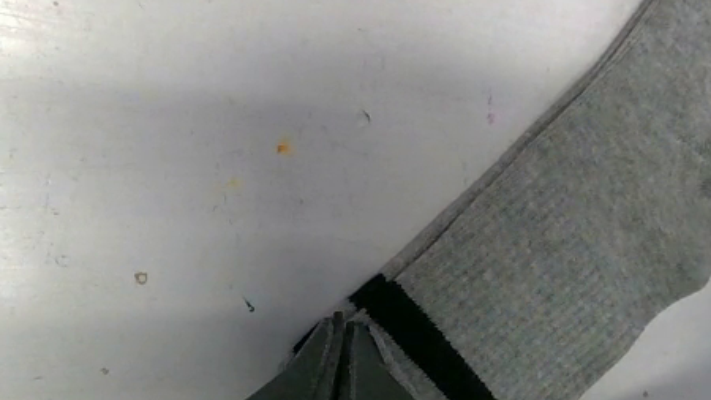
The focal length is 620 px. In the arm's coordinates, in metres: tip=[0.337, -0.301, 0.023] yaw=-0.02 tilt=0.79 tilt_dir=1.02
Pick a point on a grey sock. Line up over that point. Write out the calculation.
Grey sock: at (658, 193)
Going straight down, the gripper lands at: (327, 320)
Offset right in the image ≈ 0.106 m
Offset up in the image ≈ 0.029 m
Image right, in the arm's axes = (cos(yaw), sin(yaw)) = (cos(-0.02), sin(-0.02)) = (1.000, -0.020)
Image up, in the arm's axes = (-sin(yaw), cos(yaw)) = (0.020, 1.000)
Move = offset right * image right + offset up * image up = 0.106 * (1.000, -0.020) + 0.029 * (0.020, 1.000) = (0.107, 0.027) m
New position = tip + move = (0.337, -0.301) + (0.107, 0.027) = (0.444, -0.274) m
Length of the move = sqrt(0.107^2 + 0.027^2) = 0.110 m
Lined up before moving (within 0.02 m)? 0.110 >= 0.02, so no
